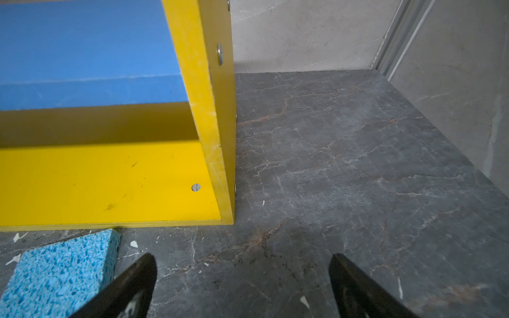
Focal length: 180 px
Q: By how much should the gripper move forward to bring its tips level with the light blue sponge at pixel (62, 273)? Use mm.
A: 33 millimetres
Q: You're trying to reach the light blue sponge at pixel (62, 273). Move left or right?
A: left
